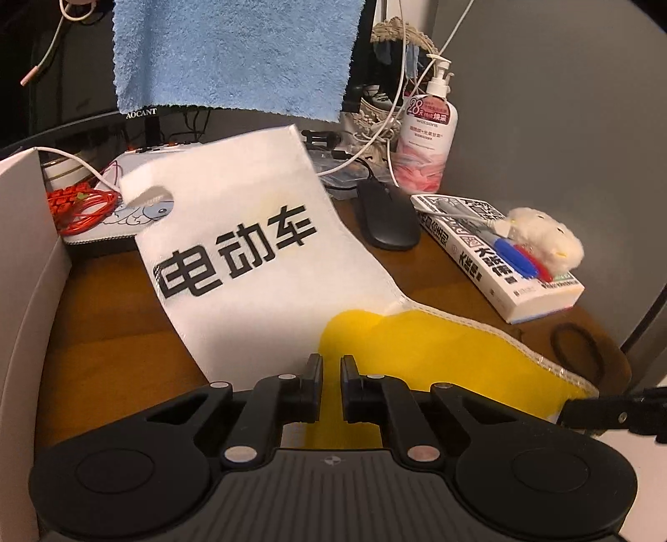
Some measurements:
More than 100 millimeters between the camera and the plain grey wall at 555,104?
Yes
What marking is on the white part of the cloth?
It has large black Chinese characters reading 电动车.
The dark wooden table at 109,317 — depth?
171 millimeters
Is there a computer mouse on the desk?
Yes, a black one.
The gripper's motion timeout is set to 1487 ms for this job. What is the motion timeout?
The motion timeout is 1487 ms.
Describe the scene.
A black gripper points at a cluttered wooden desk, with a white and yellow cloth lying in front of it. Behind the cloth are a black mouse, a pump bottle, a printed box with a small fluffy toy, and some cables. A blue towel hangs over a monitor at the back.
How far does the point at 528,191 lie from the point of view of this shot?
315 millimeters
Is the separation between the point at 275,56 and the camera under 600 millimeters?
Yes
